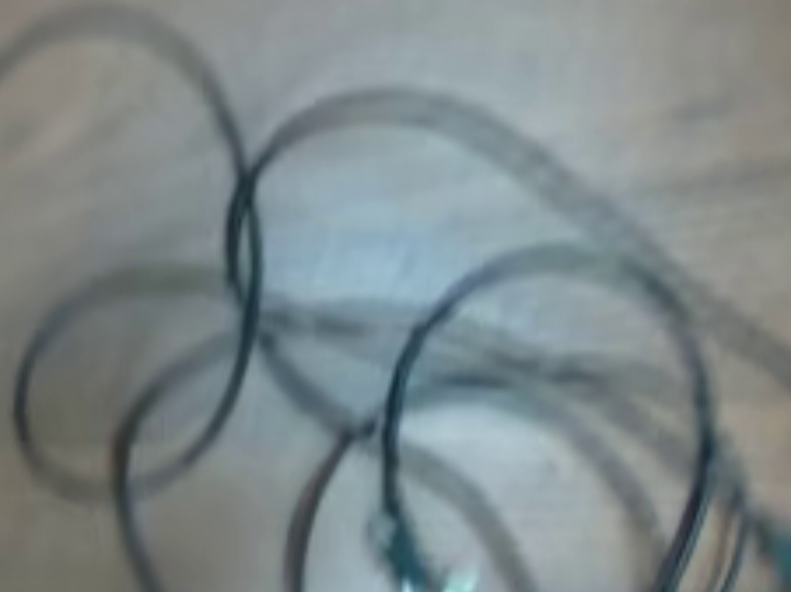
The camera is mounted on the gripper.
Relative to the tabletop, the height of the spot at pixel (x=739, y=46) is 0 millimeters.
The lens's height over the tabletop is 436 millimeters.
